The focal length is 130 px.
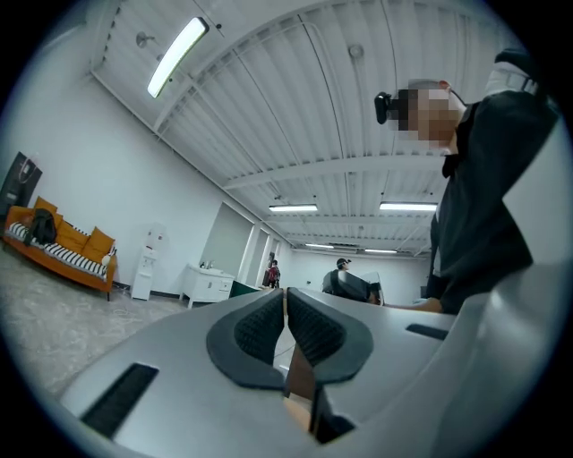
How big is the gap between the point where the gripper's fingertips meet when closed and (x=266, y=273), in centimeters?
517.5

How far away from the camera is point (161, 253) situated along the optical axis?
202.9cm

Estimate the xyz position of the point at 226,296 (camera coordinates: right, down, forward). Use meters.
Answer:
(-1.407, 1.706, 2.851)

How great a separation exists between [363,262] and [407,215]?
2706 mm

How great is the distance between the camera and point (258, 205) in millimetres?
4097

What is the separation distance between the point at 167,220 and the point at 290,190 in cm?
268.5

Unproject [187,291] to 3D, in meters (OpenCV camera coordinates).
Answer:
(-1.963, 1.333, 2.214)

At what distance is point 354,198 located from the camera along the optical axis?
2.762 m

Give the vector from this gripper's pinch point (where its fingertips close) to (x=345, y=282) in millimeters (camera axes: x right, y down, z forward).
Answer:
(88, 38, 86)

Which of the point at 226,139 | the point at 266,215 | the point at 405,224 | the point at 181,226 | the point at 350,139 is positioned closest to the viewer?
the point at 350,139

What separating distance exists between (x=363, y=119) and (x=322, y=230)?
3750mm

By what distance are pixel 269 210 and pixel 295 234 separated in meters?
1.626

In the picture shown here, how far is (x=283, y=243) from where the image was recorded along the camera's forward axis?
17.728ft

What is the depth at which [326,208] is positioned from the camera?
11.367 ft

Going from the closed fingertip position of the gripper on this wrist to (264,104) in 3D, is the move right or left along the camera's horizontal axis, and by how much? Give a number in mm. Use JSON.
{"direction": "left", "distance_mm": 271}

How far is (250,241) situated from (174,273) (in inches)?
99.86

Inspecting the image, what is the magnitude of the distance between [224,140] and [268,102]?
1101 millimetres

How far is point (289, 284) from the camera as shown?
479.9 cm

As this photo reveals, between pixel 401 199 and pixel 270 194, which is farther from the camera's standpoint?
pixel 270 194

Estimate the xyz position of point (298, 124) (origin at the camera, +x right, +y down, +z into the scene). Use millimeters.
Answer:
(181, -1363, 1581)

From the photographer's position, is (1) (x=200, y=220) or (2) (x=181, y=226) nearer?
(2) (x=181, y=226)

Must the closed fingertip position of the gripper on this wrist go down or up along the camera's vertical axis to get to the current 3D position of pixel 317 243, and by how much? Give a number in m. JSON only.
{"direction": "down", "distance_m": 0.657}

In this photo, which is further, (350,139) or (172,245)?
(172,245)

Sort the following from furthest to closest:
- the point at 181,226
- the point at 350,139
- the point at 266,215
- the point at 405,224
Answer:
the point at 266,215, the point at 405,224, the point at 181,226, the point at 350,139

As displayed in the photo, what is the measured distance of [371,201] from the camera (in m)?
2.708

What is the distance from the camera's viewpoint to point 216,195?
320.2cm

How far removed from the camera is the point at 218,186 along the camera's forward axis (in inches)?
127.42
